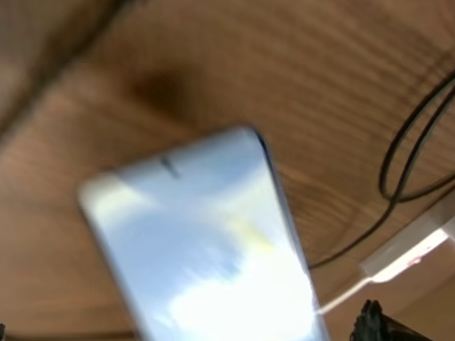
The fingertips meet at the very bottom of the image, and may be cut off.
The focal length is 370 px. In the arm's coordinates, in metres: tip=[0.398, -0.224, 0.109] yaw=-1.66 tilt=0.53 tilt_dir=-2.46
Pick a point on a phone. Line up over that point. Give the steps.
Phone: pixel (188, 213)
Going straight down, the gripper lands at: (85, 95)
Error right in the picture ≈ 0.023 m
Error up in the picture ≈ -0.017 m
Picture right, in the arm's axes = (cos(yaw), sin(yaw)) = (cos(-1.66), sin(-1.66)) = (-0.089, -0.996)
Picture up, in the arm's axes = (-sin(yaw), cos(yaw)) = (0.996, -0.089)
Move = error right · picture right + error up · picture up = 0.023 · (-0.089, -0.996) + (-0.017) · (0.996, -0.089) = (-0.019, -0.021) m
Target = tip + move = (0.398, -0.224) + (-0.019, -0.021) = (0.379, -0.245) m
Distance to move = √((-0.019)² + (-0.021)²) = 0.028 m
Already lined up (within 0.02 m)? 0.028 ≥ 0.02, so no
